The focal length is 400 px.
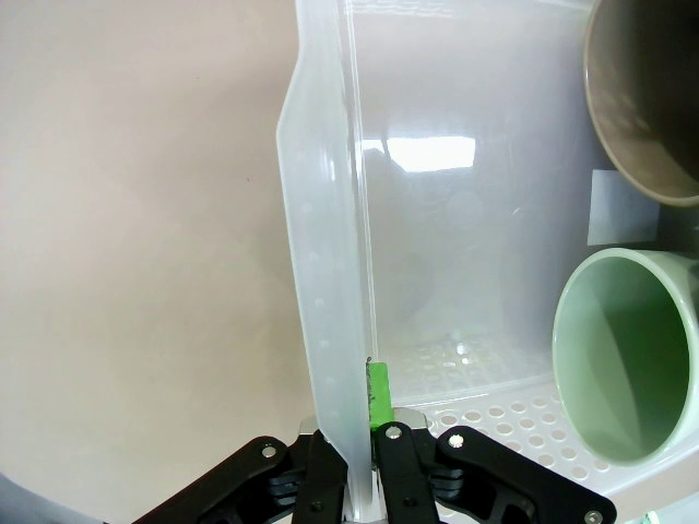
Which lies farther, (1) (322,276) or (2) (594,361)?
(2) (594,361)

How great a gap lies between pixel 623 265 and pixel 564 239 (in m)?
0.04

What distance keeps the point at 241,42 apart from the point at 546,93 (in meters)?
0.15

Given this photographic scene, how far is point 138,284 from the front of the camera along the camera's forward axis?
19.3cm

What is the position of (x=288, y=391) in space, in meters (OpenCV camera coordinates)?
(-0.033, 0.068, 0.210)

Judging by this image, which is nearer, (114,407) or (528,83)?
(528,83)

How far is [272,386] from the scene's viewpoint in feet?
0.69

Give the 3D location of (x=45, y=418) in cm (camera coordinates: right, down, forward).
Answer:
(-25.0, 12.4, 23.9)

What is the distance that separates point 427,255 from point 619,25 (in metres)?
0.16

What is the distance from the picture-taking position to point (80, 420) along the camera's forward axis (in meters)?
0.23

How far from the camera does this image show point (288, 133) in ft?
0.25

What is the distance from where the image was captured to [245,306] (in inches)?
7.65

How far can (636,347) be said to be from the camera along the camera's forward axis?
16.6 cm

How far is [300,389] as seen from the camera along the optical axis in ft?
0.69

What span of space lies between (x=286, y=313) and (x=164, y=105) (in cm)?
11.9

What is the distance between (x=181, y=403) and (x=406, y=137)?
19.8 cm

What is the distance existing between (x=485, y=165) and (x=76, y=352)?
0.27 metres

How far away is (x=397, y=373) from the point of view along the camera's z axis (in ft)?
0.71

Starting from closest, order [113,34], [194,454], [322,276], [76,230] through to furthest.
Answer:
[322,276]
[113,34]
[76,230]
[194,454]

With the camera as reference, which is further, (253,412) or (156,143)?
(253,412)

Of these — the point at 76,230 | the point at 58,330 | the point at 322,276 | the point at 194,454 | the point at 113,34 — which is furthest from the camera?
the point at 194,454

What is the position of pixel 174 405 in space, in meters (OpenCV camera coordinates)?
(-0.109, 0.086, 0.219)

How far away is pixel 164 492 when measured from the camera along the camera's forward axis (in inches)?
9.97
